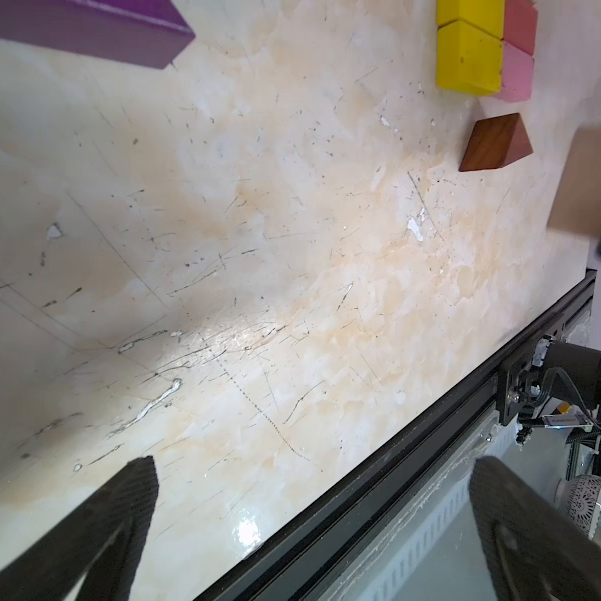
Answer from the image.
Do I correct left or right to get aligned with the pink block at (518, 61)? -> right
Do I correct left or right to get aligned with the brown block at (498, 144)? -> right
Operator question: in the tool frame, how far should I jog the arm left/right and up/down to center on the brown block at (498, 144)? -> right 12.9 cm / up 6.6 cm
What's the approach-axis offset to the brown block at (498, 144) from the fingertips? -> 18.3 cm
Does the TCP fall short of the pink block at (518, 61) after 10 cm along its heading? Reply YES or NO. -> YES
